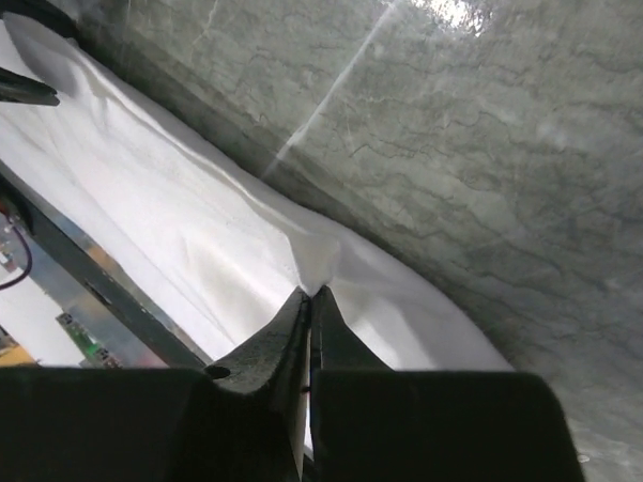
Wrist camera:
How far is the spot at pixel (78,27) away from the spot at pixel (559,331)?
[A] 76.7 cm
[B] 51.1 cm
[C] 34.1 cm
[D] 22.7 cm
Answer: D
How far is the spot at pixel (367,40) away from the spot at pixel (330,271)?
[A] 7.3 cm
[B] 4.8 cm
Answer: A
How far is the spot at pixel (485,187) away from the spot at pixel (598,126)?
[A] 3.0 cm
[B] 1.4 cm
[C] 0.7 cm
Answer: A
Give me the depth of the spot at pixel (367,40).
[A] 18.8 cm
[B] 10.6 cm
[C] 33.3 cm
[D] 59.0 cm
Answer: B
Is the gap between the camera and the spot at pixel (78,27) smaller than 8 cm?
[A] Yes
[B] No
Answer: B
Is the camera more than 30 cm away from the spot at pixel (330,271)?
[A] Yes
[B] No
Answer: B
How far off is the spot at pixel (485,187) from whoever took this picture?
[A] 6.8 cm
[B] 11.0 cm
Answer: B
